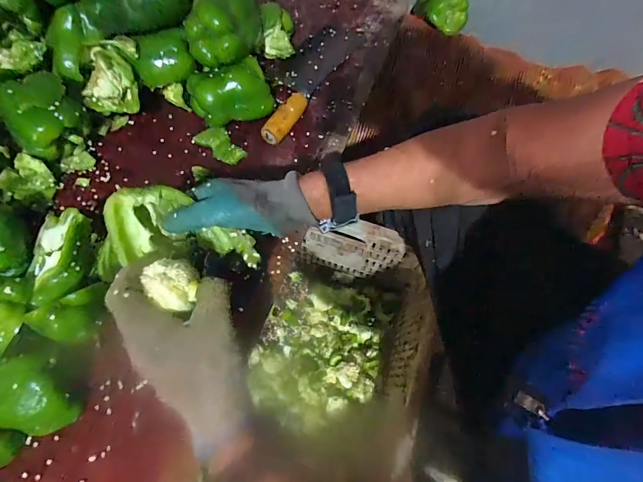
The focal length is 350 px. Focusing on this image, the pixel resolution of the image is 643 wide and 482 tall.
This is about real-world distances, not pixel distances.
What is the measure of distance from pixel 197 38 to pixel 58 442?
478 millimetres

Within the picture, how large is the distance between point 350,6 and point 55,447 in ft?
2.52

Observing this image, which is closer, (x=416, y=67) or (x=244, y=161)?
(x=244, y=161)

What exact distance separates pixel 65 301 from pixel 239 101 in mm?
307

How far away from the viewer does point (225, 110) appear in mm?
469

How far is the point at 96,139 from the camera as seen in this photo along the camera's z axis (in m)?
0.48

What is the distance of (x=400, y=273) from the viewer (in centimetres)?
64.1

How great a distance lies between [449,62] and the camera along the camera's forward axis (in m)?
0.57

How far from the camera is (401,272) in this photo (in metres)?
0.64

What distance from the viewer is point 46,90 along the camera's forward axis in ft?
1.35

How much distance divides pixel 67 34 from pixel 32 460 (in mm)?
479

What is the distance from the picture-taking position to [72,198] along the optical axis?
1.497ft

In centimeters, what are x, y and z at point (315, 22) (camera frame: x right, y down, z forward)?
(-1.0, -36.8, 58.9)

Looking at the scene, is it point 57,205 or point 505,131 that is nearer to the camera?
point 505,131

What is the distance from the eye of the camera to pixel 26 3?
0.41m

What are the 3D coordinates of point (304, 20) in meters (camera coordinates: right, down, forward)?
(-0.028, -0.371, 0.588)

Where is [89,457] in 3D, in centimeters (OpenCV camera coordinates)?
(-23.1, 21.6, 34.8)

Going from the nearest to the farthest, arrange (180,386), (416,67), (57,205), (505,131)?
(180,386) < (505,131) < (57,205) < (416,67)

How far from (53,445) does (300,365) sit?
389mm

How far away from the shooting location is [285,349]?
0.71 metres

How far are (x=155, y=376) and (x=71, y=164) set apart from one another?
349mm

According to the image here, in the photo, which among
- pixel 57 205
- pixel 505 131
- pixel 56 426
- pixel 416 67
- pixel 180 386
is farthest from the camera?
pixel 416 67

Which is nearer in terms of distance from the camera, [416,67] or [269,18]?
[269,18]
